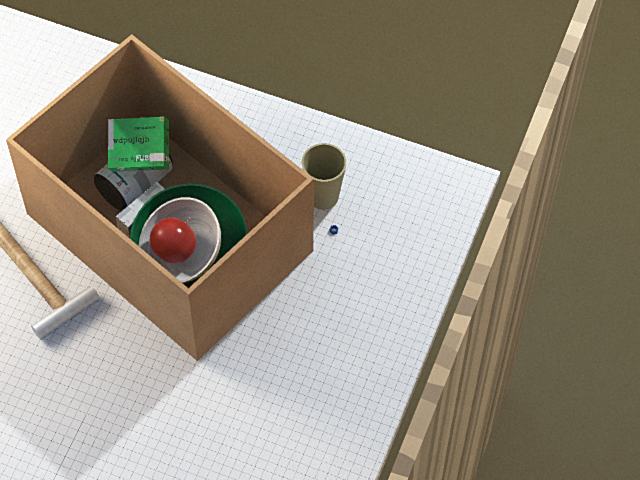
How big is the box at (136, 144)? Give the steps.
True size ≈ 9.5 cm
Edges: (108, 144), (168, 144)
Size in the image = 168 - 108 = 60 px
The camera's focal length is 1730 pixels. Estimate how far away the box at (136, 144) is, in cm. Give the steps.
Distance from the camera = focal length * true size / size in the image = 1730 * 9.5 / 60 = 273.9 cm
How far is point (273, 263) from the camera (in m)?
2.612
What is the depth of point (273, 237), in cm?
254.5
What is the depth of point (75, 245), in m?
2.668
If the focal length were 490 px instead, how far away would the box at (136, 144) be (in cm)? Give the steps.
Distance from the camera = focal length * true size / size in the image = 490 * 9.5 / 60 = 77.6 cm
